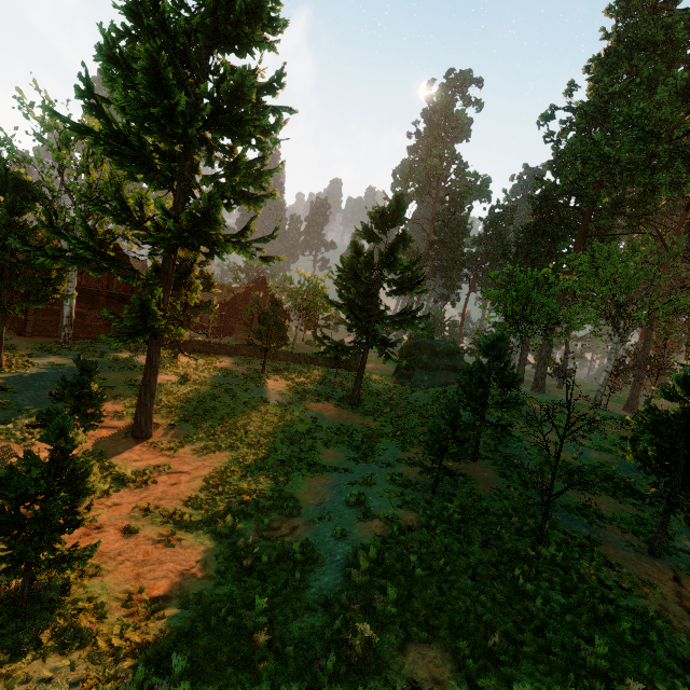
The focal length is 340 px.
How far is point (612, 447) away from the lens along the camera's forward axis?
21.9 meters

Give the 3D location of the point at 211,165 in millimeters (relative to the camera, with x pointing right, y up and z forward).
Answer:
(-5572, 7512, 14438)

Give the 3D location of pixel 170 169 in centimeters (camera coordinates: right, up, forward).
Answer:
(-733, 738, 1452)

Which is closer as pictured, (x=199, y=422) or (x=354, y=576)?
(x=354, y=576)

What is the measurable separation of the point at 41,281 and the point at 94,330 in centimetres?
1104

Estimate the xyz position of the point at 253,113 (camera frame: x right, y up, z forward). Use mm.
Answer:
(-3571, 9065, 13523)

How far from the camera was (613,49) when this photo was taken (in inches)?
1313

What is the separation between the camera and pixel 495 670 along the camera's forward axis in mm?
6312

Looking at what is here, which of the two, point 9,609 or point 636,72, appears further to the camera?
point 636,72

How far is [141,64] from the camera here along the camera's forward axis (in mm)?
9758

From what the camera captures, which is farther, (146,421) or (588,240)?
(588,240)

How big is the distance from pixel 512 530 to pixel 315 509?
21.1 ft

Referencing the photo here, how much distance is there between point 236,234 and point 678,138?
40.1 metres

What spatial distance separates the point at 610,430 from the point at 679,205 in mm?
27955

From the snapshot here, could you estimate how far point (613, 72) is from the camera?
32906 millimetres

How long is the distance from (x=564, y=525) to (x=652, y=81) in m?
34.4

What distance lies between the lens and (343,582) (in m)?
8.27

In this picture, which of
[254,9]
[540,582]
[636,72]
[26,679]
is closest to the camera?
[26,679]

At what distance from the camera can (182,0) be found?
11.8 metres

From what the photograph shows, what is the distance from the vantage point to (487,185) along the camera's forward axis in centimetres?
6412

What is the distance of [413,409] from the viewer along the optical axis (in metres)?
24.3

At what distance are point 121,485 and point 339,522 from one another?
720cm

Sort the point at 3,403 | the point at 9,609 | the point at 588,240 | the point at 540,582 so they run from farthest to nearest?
1. the point at 588,240
2. the point at 3,403
3. the point at 540,582
4. the point at 9,609
